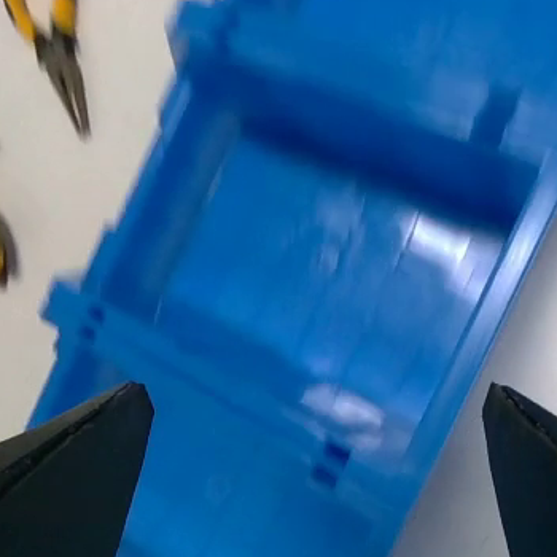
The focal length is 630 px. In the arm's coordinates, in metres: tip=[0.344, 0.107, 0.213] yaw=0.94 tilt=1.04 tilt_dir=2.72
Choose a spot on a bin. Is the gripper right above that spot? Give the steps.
Bin: pixel (327, 257)
Spot straight below the gripper: (458, 402)
Offset right in the picture ≈ -0.077 m
Offset up in the picture ≈ 0.087 m
Picture right, in the arm's axes = (cos(yaw), sin(yaw)) = (cos(0.94), sin(0.94)) = (0.590, 0.808)
Picture up, in the arm's axes = (-sin(yaw), cos(yaw)) = (-0.808, 0.590)
Move = offset right × picture right + offset up × picture up = -0.077 × (0.590, 0.808) + 0.087 × (-0.808, 0.590) = (-0.116, -0.011) m
Target = tip + move = (0.344, 0.107) + (-0.116, -0.011) = (0.228, 0.096) m
Length of the move = √((-0.116)² + (-0.011)²) = 0.117 m
Lined up (within 0.02 m)? 0.117 ≥ 0.02, so no
